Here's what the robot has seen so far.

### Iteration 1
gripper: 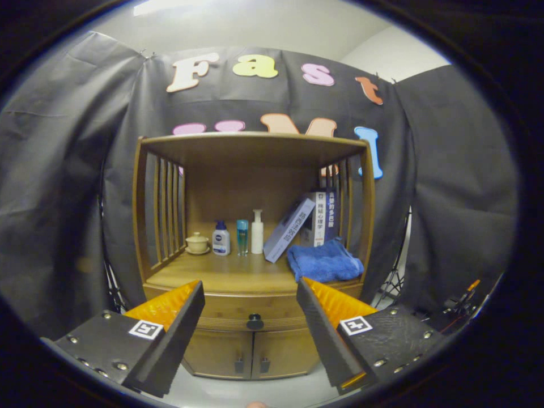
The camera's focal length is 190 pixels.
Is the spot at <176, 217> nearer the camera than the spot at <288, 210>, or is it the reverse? The spot at <176, 217>

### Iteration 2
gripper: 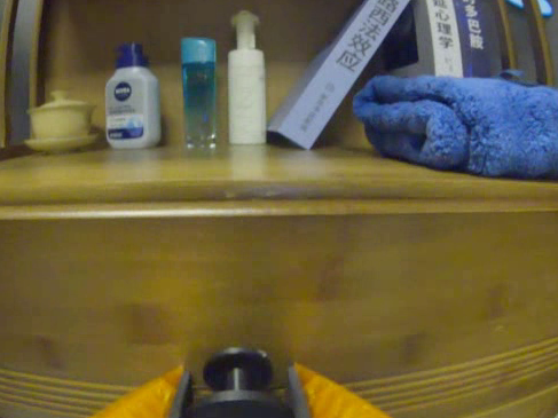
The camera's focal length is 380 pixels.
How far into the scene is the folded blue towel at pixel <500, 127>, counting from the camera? ~15.5 cm
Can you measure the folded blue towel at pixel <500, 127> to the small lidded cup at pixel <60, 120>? ~40.2 cm
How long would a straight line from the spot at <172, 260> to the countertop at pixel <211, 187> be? ~3.3 cm
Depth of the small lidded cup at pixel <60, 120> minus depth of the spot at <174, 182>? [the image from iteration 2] ~22.1 cm

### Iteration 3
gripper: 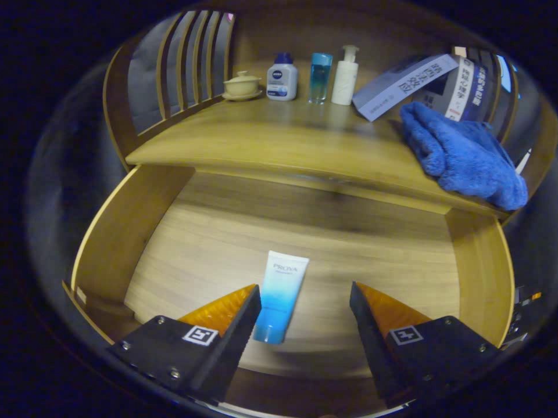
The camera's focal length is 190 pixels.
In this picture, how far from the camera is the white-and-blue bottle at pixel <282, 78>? ~29.0 cm
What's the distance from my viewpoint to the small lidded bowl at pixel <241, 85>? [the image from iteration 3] ~30.8 cm
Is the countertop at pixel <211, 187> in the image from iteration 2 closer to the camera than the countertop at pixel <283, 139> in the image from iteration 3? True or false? True

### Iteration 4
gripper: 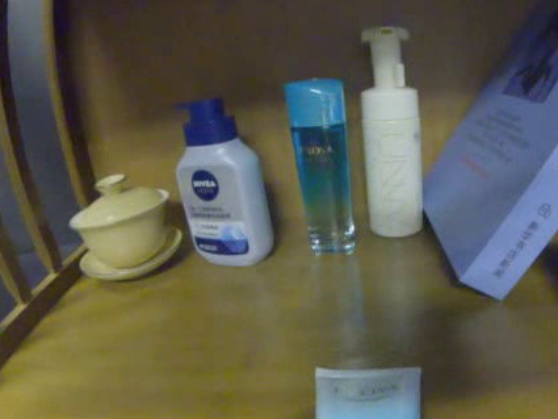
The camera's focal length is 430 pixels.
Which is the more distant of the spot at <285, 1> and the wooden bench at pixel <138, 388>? The spot at <285, 1>
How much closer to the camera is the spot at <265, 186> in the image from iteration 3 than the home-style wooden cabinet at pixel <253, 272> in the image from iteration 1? 16.3 cm
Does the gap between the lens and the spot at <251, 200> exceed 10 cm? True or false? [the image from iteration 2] True

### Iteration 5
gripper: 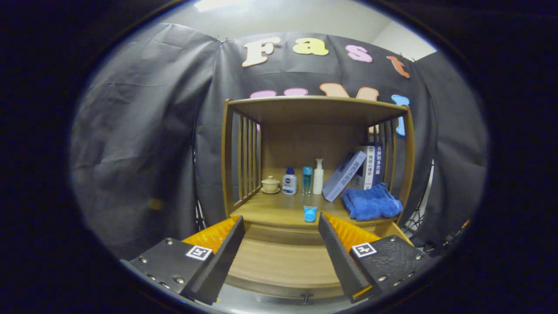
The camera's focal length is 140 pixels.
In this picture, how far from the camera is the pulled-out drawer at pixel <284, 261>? ~31.3 cm
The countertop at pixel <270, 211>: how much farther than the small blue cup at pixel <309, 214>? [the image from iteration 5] ~7.4 cm
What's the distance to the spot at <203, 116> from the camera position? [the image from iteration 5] ~68.5 cm
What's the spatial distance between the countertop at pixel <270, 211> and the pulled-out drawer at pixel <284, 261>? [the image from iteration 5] ~19.4 cm
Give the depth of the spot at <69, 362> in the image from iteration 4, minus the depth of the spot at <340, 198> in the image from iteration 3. -6.1 cm
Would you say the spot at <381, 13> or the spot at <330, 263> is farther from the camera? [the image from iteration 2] The spot at <381, 13>
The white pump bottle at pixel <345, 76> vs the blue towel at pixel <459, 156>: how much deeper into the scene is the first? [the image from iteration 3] ~16.6 cm
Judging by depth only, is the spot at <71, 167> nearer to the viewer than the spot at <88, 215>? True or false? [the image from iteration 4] False
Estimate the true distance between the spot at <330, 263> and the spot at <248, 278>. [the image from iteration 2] ~3.0 cm
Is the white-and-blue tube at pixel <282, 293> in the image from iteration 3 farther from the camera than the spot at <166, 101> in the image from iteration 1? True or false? False
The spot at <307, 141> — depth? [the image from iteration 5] ~68.7 cm
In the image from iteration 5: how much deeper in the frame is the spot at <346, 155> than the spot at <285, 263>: ~35.7 cm
